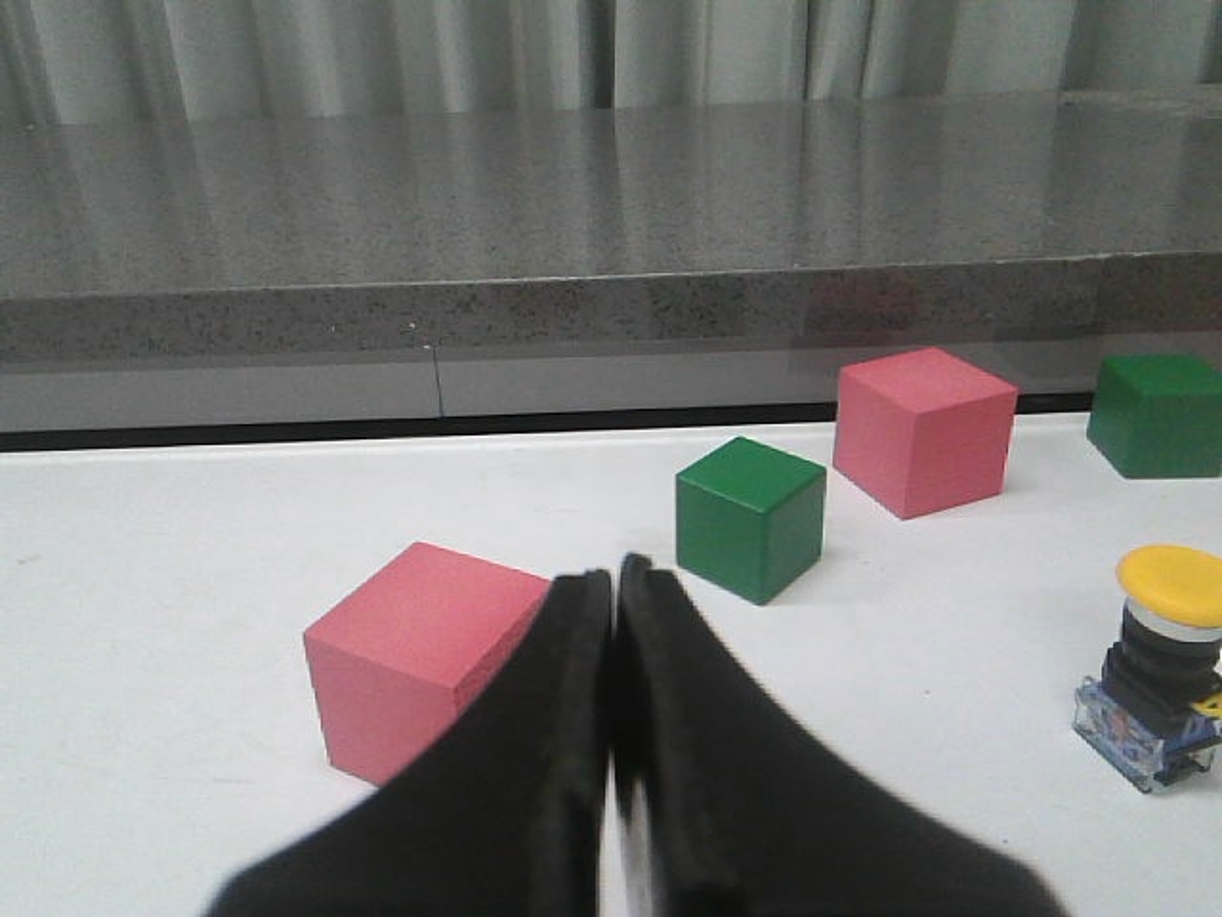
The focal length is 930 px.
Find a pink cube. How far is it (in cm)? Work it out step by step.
Pixel: (430, 652)
Edges: (323, 728), (502, 565)
Size in the image = sqrt((502 - 323)^2 + (728 - 565)^2) = 242 px
Physical size: about 8.2 cm
Depth = focal length * physical size / size in the image = 930 * 8.2 / 242 = 31.5 cm
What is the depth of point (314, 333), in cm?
52.9
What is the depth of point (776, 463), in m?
0.42
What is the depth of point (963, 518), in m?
0.46
